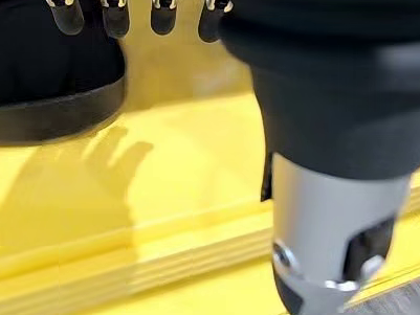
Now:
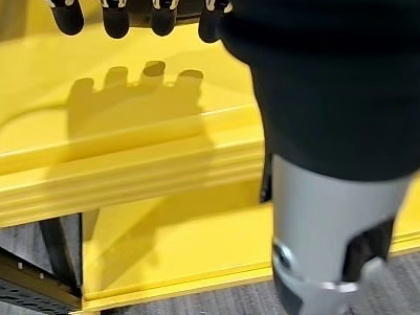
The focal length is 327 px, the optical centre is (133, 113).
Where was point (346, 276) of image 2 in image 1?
on the gripper
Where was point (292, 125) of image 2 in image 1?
on the gripper
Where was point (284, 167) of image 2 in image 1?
on the gripper
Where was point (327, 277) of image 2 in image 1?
on the gripper
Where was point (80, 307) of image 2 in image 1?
out of view
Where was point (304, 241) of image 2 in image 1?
on the gripper
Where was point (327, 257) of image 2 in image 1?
on the gripper
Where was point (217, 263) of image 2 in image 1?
out of view
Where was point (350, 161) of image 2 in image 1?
on the gripper
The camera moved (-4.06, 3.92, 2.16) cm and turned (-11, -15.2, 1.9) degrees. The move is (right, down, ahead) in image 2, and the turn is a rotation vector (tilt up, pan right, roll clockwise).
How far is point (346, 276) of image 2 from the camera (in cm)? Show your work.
Same point in image 1: it moves with the camera, so can't triangulate
Depth ≈ 7.0 cm
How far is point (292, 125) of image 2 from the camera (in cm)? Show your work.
Same point in image 1: it moves with the camera, so can't triangulate
Depth ≈ 6.1 cm
